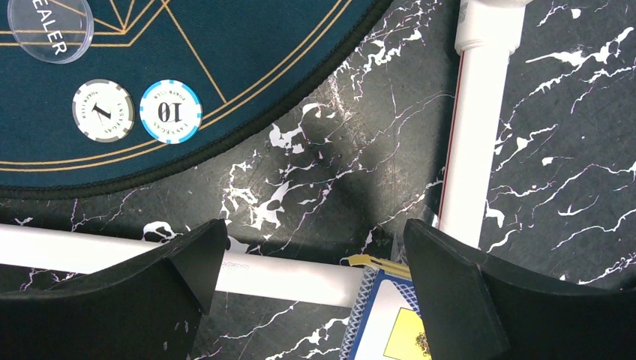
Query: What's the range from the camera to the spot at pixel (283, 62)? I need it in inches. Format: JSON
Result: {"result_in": 8.0}
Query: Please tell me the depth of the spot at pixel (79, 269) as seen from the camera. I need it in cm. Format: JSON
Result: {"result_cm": 20.5}
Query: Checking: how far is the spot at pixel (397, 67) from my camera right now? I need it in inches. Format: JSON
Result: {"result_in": 8.1}
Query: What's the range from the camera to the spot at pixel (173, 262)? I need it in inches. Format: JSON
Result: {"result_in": 3.7}
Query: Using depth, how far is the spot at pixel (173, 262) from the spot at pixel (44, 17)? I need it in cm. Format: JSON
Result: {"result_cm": 20.6}
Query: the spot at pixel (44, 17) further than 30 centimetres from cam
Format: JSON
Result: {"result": false}
